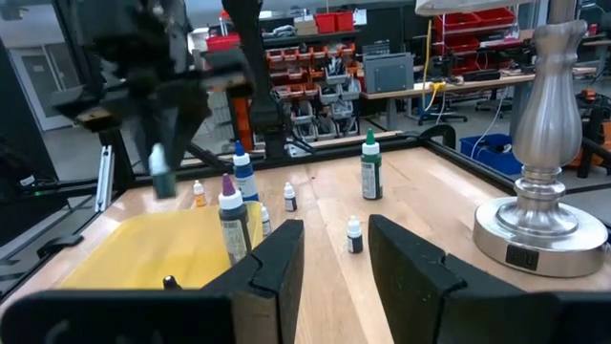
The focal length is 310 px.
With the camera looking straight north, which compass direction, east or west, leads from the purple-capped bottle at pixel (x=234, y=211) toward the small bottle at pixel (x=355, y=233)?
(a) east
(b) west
a
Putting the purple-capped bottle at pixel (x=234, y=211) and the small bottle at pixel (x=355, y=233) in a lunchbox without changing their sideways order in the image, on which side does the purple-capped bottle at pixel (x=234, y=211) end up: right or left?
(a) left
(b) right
a
